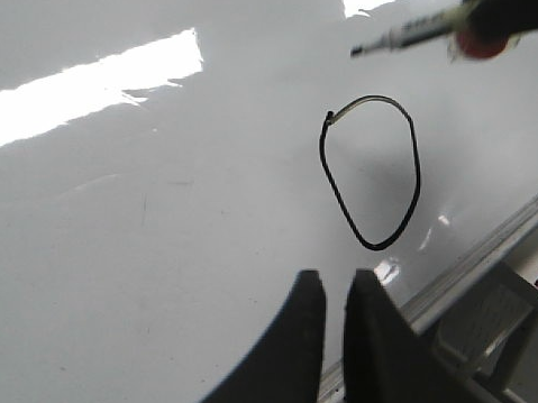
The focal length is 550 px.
how far till the fingertips are even with the marker at 410,28
Roughly is fine. Reply in plain English.
=> That'd be 22 centimetres.
How far do the fingertips need to slide left or right to match up with the marker at 410,28? Roughly is fine. Reply in plain English.
=> Around 4 centimetres right.
State the up/down offset of the marker at 410,28 from the gripper's pointing line in the gripper's frame. Roughly is fine. Reply in plain English.
=> Jog 3 centimetres up.
